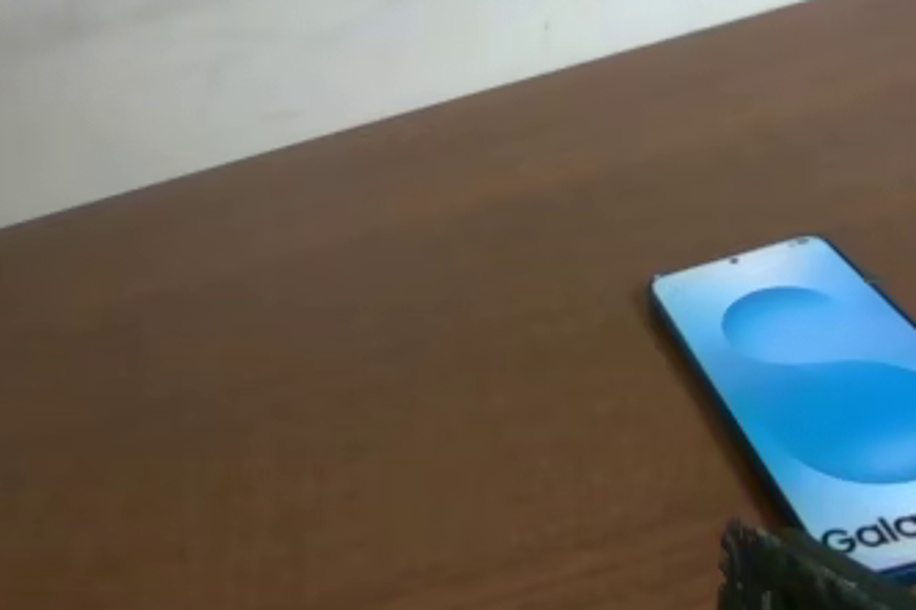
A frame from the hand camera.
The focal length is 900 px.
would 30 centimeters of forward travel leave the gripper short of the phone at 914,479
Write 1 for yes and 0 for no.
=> 0
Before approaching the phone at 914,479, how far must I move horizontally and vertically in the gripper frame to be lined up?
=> Right by 6.9 inches, down by 4.2 inches
